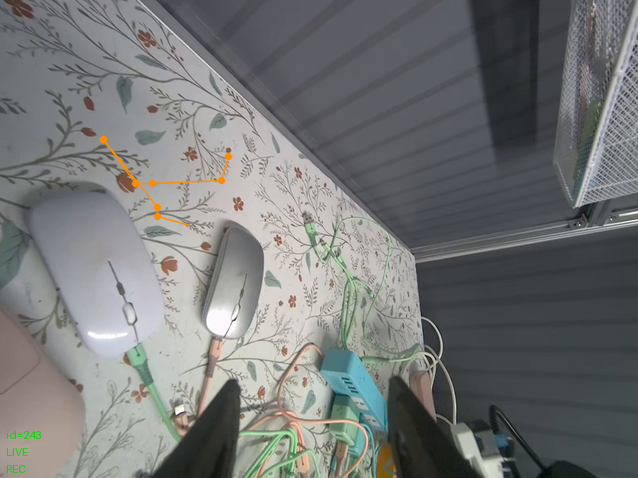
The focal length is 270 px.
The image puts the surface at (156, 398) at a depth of 21.0 cm.
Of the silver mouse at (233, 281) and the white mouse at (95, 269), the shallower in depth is the white mouse.
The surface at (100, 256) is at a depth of 17.9 cm.
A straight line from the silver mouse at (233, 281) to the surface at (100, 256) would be 11.2 cm long.
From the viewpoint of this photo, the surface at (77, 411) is 16.2 cm away.
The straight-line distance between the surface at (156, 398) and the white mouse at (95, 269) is 10.8 cm.
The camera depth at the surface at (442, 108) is 42.8 cm.
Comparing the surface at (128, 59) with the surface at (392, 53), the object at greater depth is the surface at (392, 53).
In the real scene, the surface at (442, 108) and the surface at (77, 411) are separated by 52.3 cm, point to point.
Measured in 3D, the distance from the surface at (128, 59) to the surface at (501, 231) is 92.6 cm.
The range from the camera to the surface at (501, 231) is 81.2 cm.
